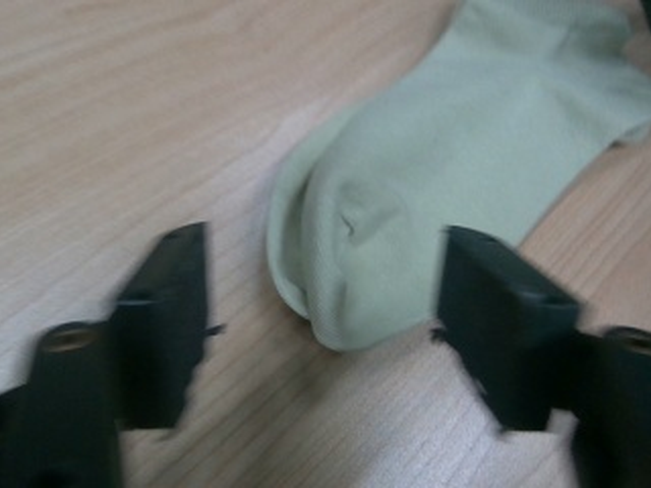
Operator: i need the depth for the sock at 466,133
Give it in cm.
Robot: Roughly 16.9 cm.
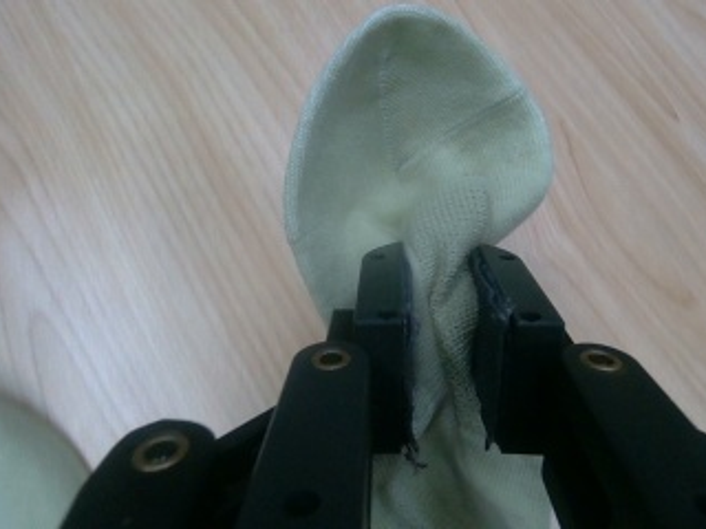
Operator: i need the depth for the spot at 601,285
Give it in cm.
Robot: Roughly 19.2 cm.
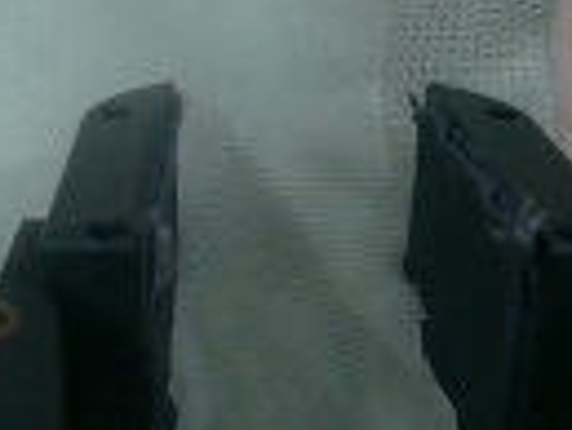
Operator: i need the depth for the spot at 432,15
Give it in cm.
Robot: Roughly 11.3 cm.
